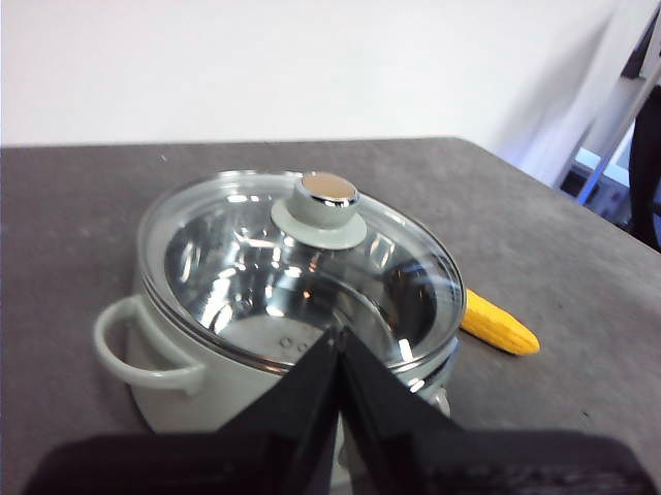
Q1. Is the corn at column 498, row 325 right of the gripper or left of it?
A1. Right

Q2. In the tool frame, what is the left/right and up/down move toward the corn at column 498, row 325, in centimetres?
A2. Right by 17 cm / down by 18 cm

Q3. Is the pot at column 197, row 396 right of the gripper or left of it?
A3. Left

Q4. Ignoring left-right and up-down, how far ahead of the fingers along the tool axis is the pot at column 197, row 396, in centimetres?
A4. ~12 cm

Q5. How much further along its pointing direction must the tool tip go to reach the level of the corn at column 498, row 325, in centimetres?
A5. ~34 cm

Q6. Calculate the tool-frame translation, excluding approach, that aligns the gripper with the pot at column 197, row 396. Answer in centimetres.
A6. Left by 8 cm / down by 11 cm

